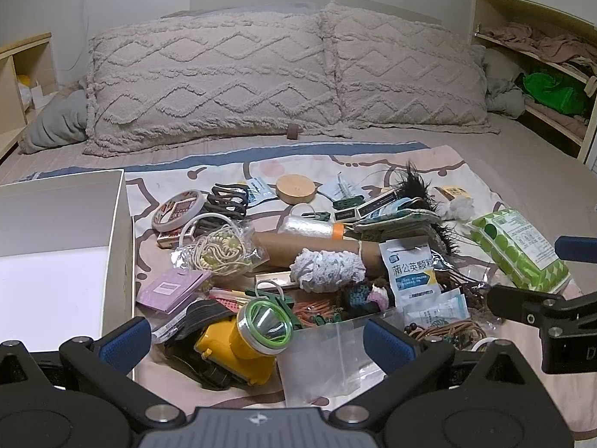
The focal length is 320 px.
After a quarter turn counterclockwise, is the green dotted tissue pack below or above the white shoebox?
above
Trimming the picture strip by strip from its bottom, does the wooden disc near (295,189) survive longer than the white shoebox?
yes
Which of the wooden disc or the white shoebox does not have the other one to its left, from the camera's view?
the white shoebox
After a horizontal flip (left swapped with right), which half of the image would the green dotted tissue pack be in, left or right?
left
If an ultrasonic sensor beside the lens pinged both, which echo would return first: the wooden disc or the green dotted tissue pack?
the green dotted tissue pack
